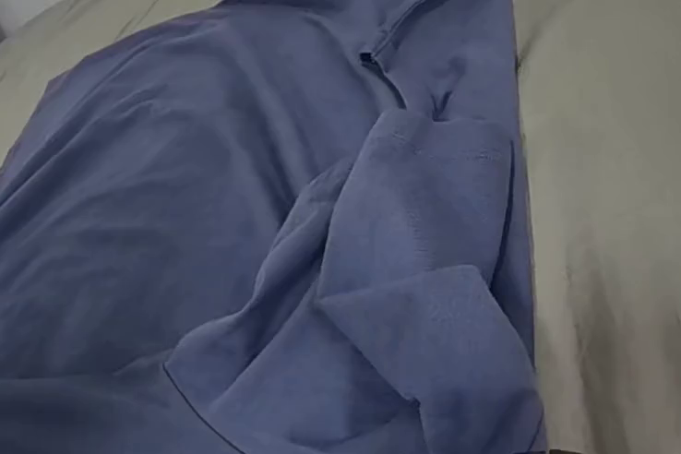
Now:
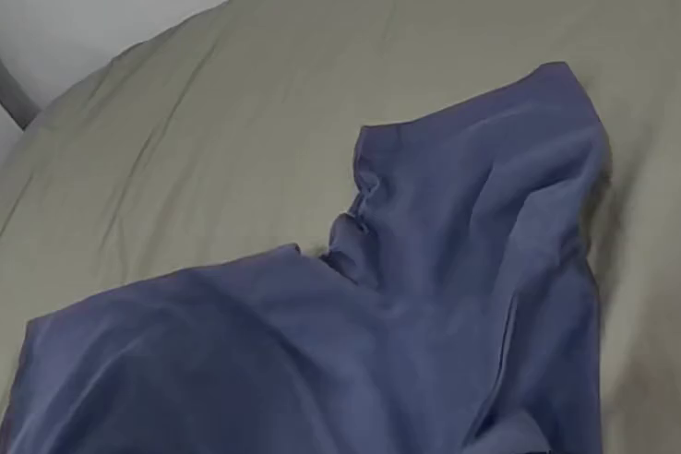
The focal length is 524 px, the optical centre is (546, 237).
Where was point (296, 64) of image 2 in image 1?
out of view
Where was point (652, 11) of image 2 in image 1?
out of view
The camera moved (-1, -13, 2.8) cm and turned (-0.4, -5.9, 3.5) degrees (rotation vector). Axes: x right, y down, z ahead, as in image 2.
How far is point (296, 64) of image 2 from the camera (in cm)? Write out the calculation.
Same point in image 1: out of view, so can't triangulate
Depth ~ 52.6 cm
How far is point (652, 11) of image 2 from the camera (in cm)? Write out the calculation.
Same point in image 1: out of view, so can't triangulate
Depth ~ 41.4 cm
